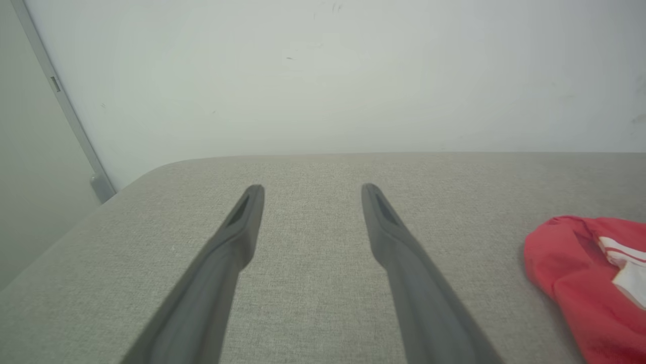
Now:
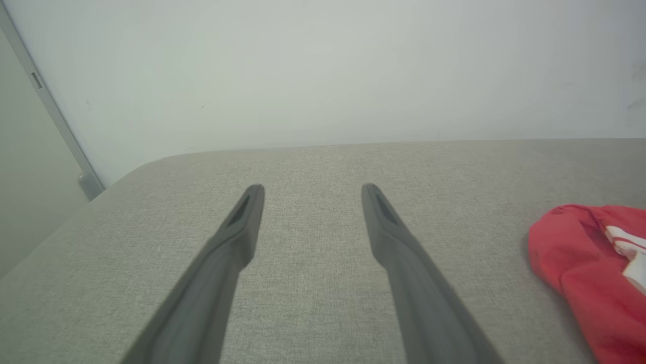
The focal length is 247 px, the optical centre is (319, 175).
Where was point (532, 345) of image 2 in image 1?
[525, 347]
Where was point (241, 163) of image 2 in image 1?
[251, 168]
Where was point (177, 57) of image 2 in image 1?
[191, 66]
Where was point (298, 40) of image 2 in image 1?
[307, 52]
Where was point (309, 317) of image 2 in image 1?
[314, 315]
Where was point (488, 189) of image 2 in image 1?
[488, 199]
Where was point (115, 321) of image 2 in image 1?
[132, 314]
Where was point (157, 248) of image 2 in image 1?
[171, 248]
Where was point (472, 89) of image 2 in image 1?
[475, 102]
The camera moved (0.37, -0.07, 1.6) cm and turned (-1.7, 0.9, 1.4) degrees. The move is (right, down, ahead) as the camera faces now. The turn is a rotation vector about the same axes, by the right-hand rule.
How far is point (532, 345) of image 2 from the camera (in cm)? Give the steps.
In image 1: (525, 347)
Lens distortion: too large to triangulate
Depth ≈ 16.3 cm
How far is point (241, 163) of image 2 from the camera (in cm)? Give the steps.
In image 1: (251, 168)
Lens distortion: small
Corrected for the turn = (251, 168) rotated by (1.7, -0.9, -1.4) degrees = (246, 162)
Disparity in x = 246 - 241 = 5 px, too small to triangulate
Depth ≈ 41.7 cm
